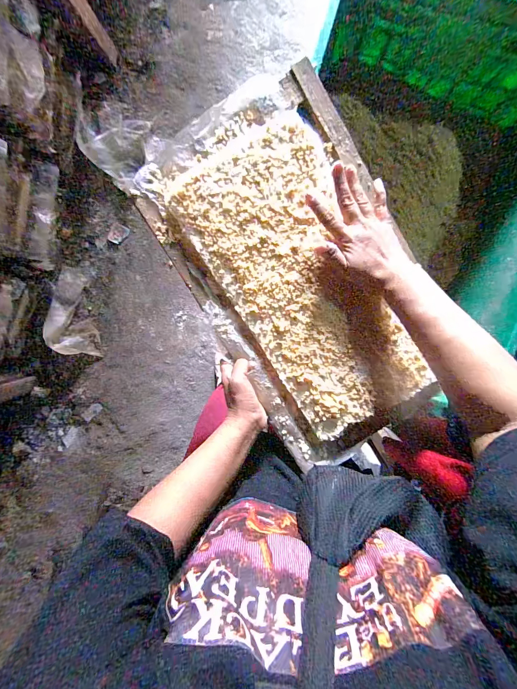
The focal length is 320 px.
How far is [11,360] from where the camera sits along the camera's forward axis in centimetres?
122.7

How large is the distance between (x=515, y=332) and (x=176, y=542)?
22.42 inches

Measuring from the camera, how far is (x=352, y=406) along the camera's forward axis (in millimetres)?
473

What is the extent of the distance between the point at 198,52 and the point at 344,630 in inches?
65.19

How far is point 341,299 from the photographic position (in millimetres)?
463

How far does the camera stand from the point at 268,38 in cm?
115.6

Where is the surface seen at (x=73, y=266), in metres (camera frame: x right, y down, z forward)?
(-0.756, -0.318, 1.290)

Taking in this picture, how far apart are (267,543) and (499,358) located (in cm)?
30.3

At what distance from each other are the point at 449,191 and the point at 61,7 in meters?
1.196

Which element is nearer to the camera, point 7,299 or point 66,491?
point 7,299

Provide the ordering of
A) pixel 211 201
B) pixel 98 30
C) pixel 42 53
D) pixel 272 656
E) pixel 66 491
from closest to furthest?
pixel 272 656 → pixel 211 201 → pixel 42 53 → pixel 98 30 → pixel 66 491

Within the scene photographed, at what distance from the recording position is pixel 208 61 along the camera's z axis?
3.947 ft

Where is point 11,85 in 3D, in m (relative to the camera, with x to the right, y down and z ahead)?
(-0.682, -0.717, 0.874)

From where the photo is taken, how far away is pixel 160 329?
1.352 metres

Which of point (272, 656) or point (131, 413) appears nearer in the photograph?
point (272, 656)

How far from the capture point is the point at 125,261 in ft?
4.316

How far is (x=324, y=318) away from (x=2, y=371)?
1.320 metres

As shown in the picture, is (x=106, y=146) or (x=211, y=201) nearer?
(x=211, y=201)

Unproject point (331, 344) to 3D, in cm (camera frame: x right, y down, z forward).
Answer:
(10.6, 0.0, 46.3)

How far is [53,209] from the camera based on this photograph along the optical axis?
1154 mm

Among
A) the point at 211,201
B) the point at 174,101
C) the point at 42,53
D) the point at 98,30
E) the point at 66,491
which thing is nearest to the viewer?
the point at 211,201

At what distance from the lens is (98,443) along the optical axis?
1.377m

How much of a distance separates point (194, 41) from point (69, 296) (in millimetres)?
1095
